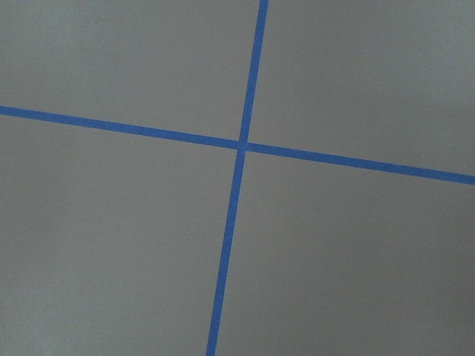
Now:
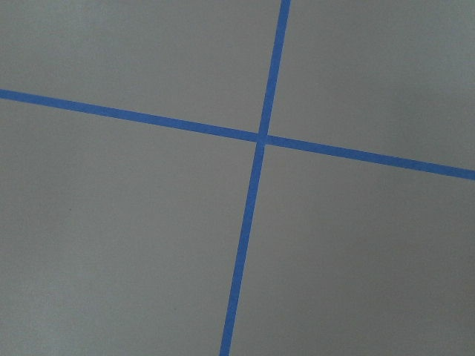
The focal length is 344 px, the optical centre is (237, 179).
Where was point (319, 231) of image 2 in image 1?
[298, 232]
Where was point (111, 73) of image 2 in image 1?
[99, 88]
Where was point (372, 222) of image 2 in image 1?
[348, 222]
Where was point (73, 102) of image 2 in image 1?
[63, 116]
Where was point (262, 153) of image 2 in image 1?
[242, 160]
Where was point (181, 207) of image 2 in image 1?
[167, 212]
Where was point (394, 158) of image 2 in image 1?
[367, 161]
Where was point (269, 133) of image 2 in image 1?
[248, 141]
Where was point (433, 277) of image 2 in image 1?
[407, 272]
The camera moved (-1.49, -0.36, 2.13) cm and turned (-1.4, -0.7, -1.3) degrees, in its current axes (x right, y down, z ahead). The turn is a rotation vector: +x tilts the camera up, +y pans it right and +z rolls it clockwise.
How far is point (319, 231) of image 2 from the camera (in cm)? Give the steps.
Match in image 1: (298, 232)
Lens distortion: small
Without the rotation = (298, 232) rotated by (1.4, 0.7, 1.3) degrees = (301, 225)
Disparity in x = 301 - 319 = -18 px
Pixels from centre = 301 - 237 = 64 px
Depth = (focal length × move right - pixels from centre × move ahead) / disparity = (344 × (-1.49) - 64 × 2.13) / (-18) = (-512.56 - 136.32) / (-18) = -648.88 / (-18) = 36.0 cm
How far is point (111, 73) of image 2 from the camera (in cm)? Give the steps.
Match in image 1: (99, 88)
Lens distortion: small
Without the rotation = (99, 88) rotated by (1.4, 0.7, 1.3) degrees = (105, 76)
Disparity in x = 105 - 111 = -6 px, too small to triangulate
Estimated depth ≈ 36.4 cm
